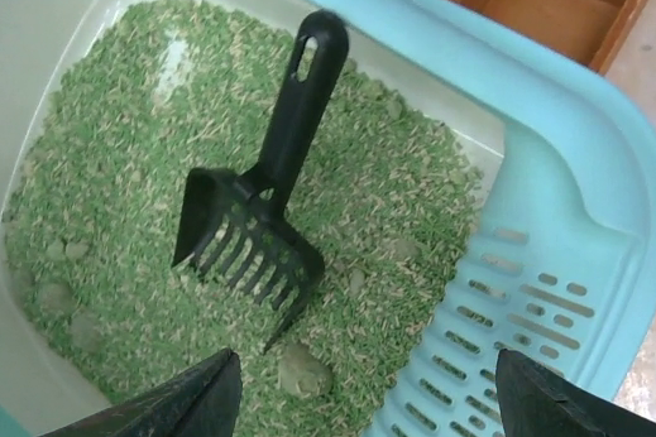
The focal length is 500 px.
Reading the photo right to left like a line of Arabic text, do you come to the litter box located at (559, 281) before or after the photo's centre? Before.
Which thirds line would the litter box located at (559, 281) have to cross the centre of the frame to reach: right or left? Left.
